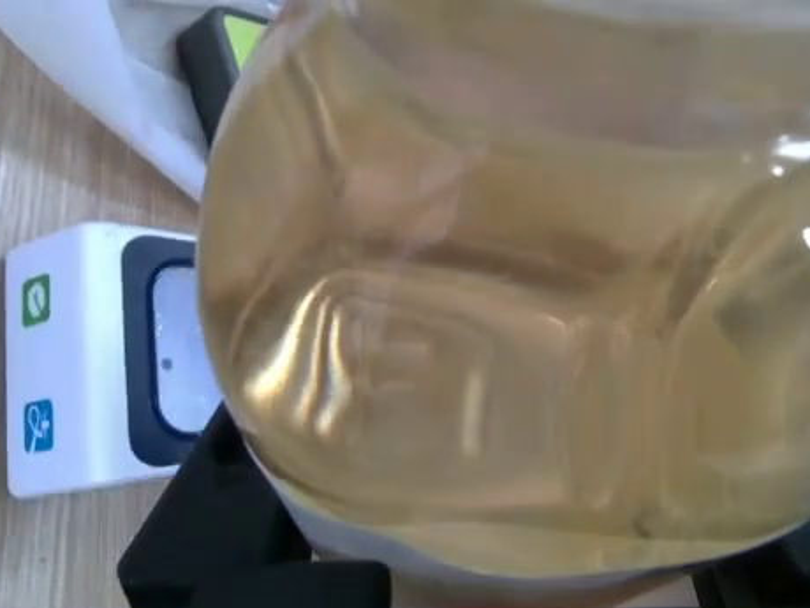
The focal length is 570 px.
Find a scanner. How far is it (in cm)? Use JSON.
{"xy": [95, 378], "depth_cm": 18.8}
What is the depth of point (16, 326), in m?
0.205
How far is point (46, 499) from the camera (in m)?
0.214
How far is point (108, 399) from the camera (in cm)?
18.8
